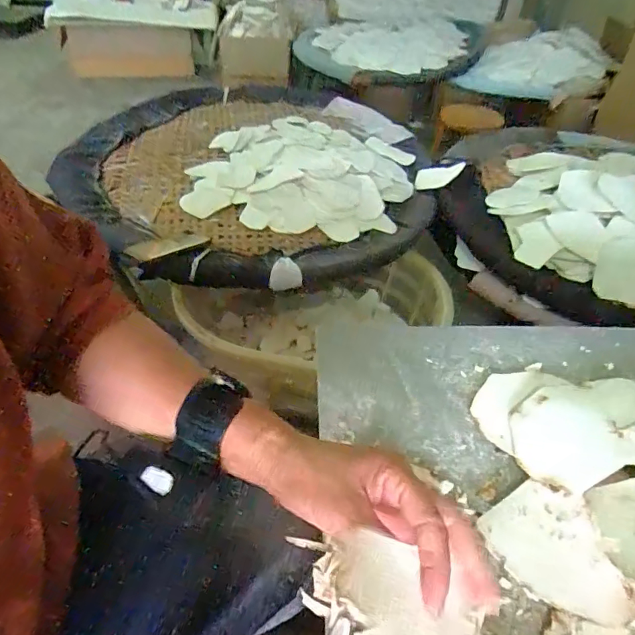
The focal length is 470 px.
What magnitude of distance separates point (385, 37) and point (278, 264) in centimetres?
210.3

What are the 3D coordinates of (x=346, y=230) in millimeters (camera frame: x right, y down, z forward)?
(67, -201, 1081)

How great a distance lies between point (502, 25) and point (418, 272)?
192.4 cm

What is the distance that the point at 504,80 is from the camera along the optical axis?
2113 millimetres

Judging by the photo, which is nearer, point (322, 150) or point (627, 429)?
point (627, 429)

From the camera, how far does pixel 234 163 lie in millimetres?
1177

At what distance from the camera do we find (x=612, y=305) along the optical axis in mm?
940

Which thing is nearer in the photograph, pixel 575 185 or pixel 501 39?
pixel 575 185

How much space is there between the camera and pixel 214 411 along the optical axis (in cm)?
31.5

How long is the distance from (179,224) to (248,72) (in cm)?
196.5

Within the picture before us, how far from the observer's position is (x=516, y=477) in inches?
16.18

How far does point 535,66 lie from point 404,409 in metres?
2.112

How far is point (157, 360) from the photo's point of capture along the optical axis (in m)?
0.327

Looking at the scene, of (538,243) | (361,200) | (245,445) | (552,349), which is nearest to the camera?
(245,445)

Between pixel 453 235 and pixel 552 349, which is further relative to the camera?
pixel 453 235

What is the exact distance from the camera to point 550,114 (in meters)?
2.129

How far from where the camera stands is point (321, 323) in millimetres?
1042

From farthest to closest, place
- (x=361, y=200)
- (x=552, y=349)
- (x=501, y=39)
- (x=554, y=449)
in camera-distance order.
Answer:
(x=501, y=39) → (x=361, y=200) → (x=552, y=349) → (x=554, y=449)

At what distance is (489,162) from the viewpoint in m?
1.310

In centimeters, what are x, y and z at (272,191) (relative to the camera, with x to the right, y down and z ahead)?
(-10.5, -29.4, 109.4)

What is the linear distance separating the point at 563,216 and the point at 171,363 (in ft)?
3.100

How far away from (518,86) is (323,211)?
1.565 metres

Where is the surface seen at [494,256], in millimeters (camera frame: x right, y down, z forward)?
(394, -137, 1051)
